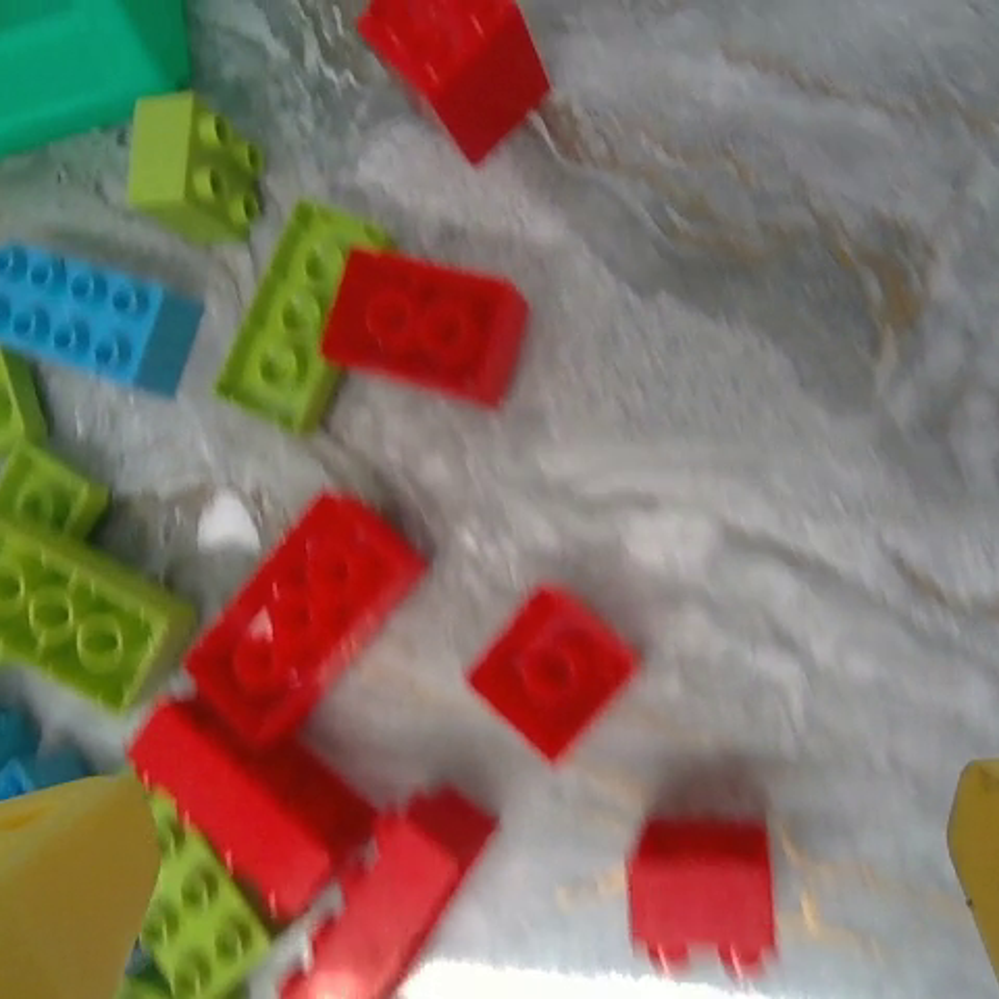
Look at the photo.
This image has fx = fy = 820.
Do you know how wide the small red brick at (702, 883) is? Approximately 3.1 centimetres.
